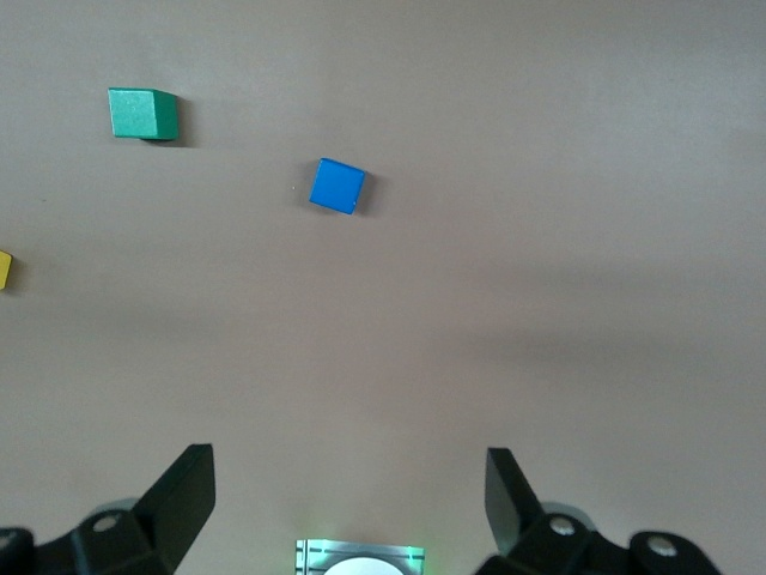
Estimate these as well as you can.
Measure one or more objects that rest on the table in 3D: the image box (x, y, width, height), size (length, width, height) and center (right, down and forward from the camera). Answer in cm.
green block: [109, 87, 69, 53], [5.5, 5.0, 5.2], [-25.7, -18.9, 50.9] cm

